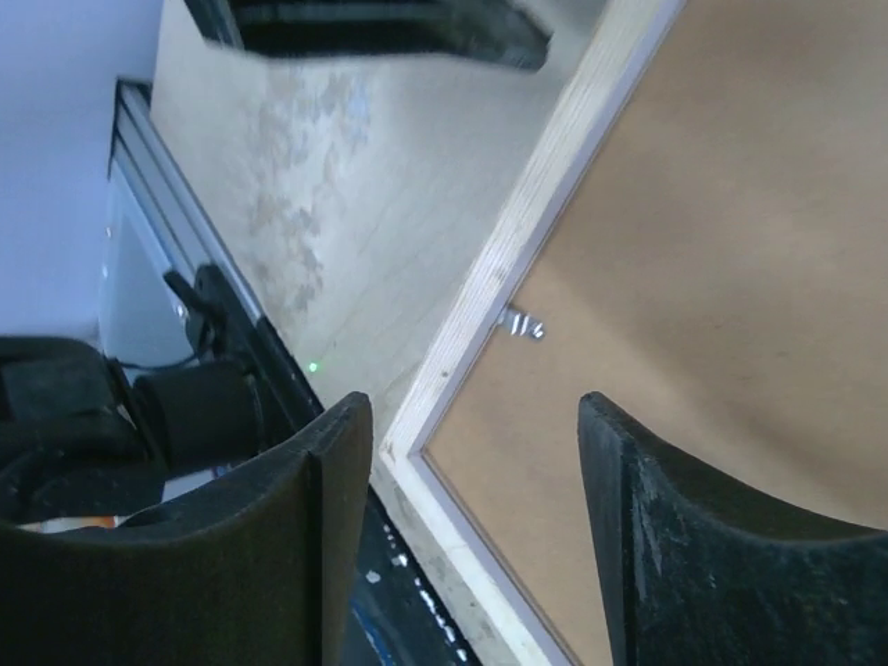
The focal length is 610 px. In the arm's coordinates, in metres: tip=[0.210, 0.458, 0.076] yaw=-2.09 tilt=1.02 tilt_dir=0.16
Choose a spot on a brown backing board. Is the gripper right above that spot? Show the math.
Brown backing board: pixel (791, 283)
Spot straight below the gripper: (605, 369)
Gap right in the picture ≈ 0.052 m
Gap up in the picture ≈ 0.030 m
Picture right, in the arm's axes = (cos(yaw), sin(yaw)) = (cos(-2.09), sin(-2.09)) = (-0.496, -0.868)
Picture up, in the arm's axes = (-sin(yaw), cos(yaw)) = (0.868, -0.496)
Move = gap right * picture right + gap up * picture up = 0.052 * (-0.496, -0.868) + 0.030 * (0.868, -0.496) = (0.000, -0.060) m
New position = tip + move = (0.210, 0.458) + (0.000, -0.060) = (0.210, 0.398) m
Distance to move = sqrt(0.000^2 + (-0.060)^2) = 0.060 m
Lined up (within 0.02 m)? 0.060 >= 0.02, so no
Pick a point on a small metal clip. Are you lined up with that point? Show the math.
Small metal clip: pixel (525, 326)
Spot straight below the gripper: (605, 369)
Gap right in the picture ≈ -0.032 m
Gap up in the picture ≈ 0.010 m
Picture right, in the arm's axes = (cos(yaw), sin(yaw)) = (cos(-2.09), sin(-2.09)) = (-0.496, -0.868)
Picture up, in the arm's axes = (-sin(yaw), cos(yaw)) = (0.868, -0.496)
Move = gap right * picture right + gap up * picture up = -0.032 * (-0.496, -0.868) + 0.010 * (0.868, -0.496) = (0.025, 0.023) m
New position = tip + move = (0.210, 0.458) + (0.025, 0.023) = (0.235, 0.481) m
Distance to move = sqrt(0.025^2 + 0.023^2) = 0.034 m
Lined up (within 0.02 m)? 0.034 >= 0.02, so no
